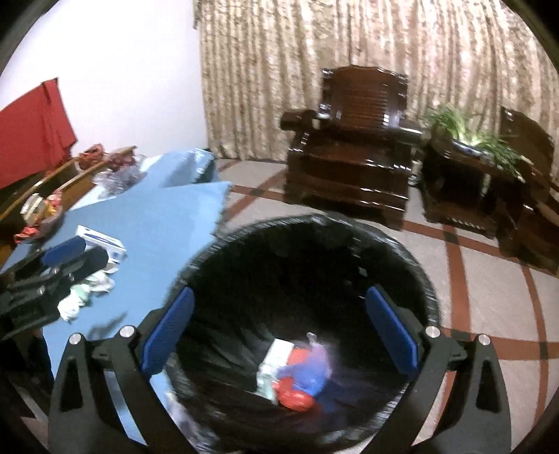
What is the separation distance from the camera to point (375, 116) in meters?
1.350

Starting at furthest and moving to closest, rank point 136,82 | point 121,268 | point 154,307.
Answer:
point 136,82 > point 121,268 > point 154,307

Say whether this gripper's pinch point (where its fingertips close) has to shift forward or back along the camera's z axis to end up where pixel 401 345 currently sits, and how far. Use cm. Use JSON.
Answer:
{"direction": "back", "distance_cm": 6.4}

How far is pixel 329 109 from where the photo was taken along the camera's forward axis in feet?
4.891

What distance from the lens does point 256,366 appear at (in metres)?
0.331

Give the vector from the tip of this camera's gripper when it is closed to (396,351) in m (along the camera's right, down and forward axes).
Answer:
(0.047, 0.014, -0.061)

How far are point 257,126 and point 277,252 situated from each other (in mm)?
2126

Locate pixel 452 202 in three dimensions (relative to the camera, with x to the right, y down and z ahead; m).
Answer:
(1.159, -0.175, 1.089)

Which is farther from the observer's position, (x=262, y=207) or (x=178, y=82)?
(x=178, y=82)

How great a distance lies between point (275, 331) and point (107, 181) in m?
0.808

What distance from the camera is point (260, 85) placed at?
1.852 m

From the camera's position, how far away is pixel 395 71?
119.7 cm

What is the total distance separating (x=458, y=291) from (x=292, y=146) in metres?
1.255

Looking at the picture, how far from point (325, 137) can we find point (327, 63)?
29.28 inches

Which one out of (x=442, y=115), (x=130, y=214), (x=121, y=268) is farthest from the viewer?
(x=442, y=115)

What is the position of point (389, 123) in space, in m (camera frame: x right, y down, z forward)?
(0.814, -0.785, 1.312)

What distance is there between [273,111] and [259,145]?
0.423 metres

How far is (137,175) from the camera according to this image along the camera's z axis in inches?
28.44

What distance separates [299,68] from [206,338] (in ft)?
7.090

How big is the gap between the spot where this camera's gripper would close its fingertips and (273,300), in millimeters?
281

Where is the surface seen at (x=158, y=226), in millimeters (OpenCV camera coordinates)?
(-280, -6, 437)

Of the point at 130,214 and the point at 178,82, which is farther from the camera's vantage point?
the point at 178,82

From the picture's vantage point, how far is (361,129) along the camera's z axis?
143.1 cm

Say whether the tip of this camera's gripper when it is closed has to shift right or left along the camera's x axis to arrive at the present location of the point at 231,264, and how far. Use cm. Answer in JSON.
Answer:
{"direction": "left", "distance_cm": 7.9}

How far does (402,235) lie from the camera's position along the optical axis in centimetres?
107.9

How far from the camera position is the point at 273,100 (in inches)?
74.81

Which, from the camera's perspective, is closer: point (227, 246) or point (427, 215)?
point (227, 246)
